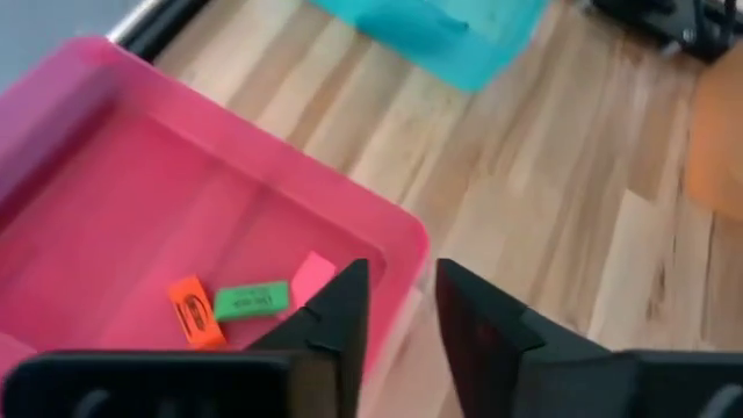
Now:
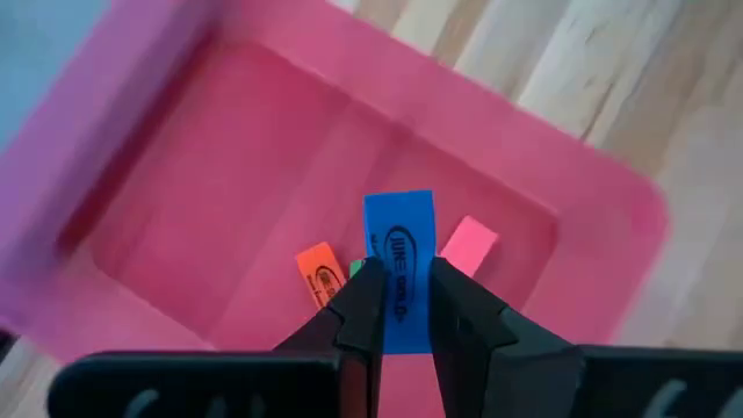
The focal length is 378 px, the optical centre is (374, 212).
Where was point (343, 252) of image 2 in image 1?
[209, 283]
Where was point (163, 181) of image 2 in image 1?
[49, 225]
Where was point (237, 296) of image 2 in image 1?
[110, 324]
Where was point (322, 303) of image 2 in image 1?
[187, 325]
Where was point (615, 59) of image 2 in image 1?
[425, 141]
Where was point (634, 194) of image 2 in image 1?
[409, 226]
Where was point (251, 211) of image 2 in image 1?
[131, 251]
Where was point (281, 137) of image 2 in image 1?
[164, 190]
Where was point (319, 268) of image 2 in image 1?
[187, 297]
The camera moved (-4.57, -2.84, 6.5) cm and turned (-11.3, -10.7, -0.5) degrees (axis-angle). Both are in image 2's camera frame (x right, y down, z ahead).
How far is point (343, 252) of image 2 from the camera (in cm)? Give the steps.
Match in image 1: (209, 283)
Lens distortion: small
Without the rotation = (209, 283) rotated by (11.3, 10.7, 0.5) degrees = (289, 204)
Shift in x = 289 - 343 = -54 px
Pixels from centre = 289 - 374 = -85 px
Depth = (focal length · move right - pixels from centre · move ahead) / shift = (378 · (-4.57) - (-85) · 6.5) / (-54) = (-1727.46 - (-552.5)) / (-54) = -1174.96 / (-54) = 21.8 cm
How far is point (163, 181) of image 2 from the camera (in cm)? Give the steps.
Match in image 1: (49, 225)
Lens distortion: small
Without the rotation = (49, 225) rotated by (11.3, 10.7, 0.5) degrees = (153, 151)
Shift in y = 151 - 181 = -30 px
Pixels from centre = 151 - 212 = -61 px
Depth = (focal length · move down - pixels from centre · move ahead) / shift = (378 · (-2.84) - (-61) · 6.5) / (-30) = (-1073.52 - (-396.5)) / (-30) = -677.02 / (-30) = 22.6 cm
